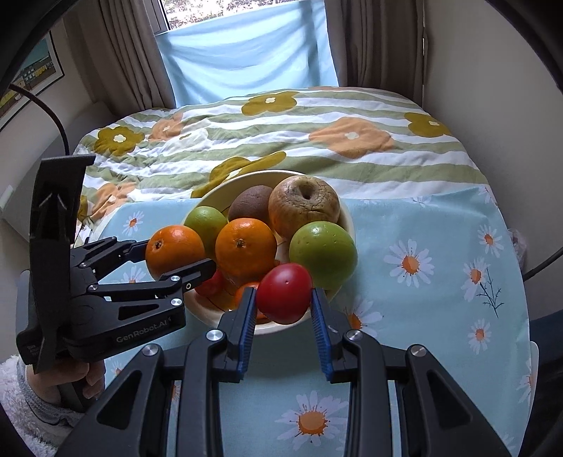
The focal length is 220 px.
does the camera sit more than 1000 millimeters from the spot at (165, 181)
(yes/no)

No.

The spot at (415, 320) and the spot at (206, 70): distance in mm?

1634 millimeters.

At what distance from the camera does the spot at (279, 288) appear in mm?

108 millimeters.

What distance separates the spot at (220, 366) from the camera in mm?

65 millimeters.

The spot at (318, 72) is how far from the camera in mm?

1088 millimeters.

